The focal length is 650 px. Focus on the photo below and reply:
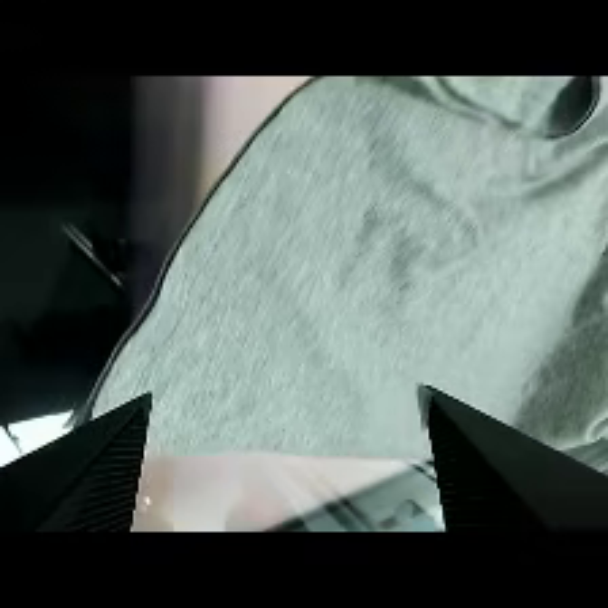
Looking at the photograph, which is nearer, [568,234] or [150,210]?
[150,210]

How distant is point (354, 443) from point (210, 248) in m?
0.187

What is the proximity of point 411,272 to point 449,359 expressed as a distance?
0.307 feet

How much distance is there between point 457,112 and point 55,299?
0.203m

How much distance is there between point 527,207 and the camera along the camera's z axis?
38.8cm

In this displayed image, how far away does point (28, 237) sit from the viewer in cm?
22.1

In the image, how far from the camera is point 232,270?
0.904 feet

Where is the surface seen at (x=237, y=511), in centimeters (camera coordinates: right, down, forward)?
(-2.6, 11.0, 36.4)

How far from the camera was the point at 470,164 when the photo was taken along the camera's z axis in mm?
336

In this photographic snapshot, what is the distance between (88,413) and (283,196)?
121mm

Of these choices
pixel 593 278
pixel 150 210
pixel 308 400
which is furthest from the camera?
pixel 593 278

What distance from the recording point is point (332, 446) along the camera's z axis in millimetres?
387

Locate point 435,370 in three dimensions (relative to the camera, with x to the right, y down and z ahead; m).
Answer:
(0.097, 0.036, 0.414)

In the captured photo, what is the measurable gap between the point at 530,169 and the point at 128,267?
24.3 centimetres

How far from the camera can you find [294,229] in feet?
0.936

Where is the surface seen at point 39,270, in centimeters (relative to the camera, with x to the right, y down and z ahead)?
(-8.5, -1.6, 22.8)

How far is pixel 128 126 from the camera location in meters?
0.223

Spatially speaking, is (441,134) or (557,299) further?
(557,299)

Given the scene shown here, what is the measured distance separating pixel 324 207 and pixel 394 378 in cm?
14.1

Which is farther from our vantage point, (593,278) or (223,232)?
(593,278)

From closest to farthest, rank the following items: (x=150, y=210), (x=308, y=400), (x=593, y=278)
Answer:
(x=150, y=210)
(x=308, y=400)
(x=593, y=278)

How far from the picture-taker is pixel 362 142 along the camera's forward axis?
28.4 centimetres

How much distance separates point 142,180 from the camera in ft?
0.771
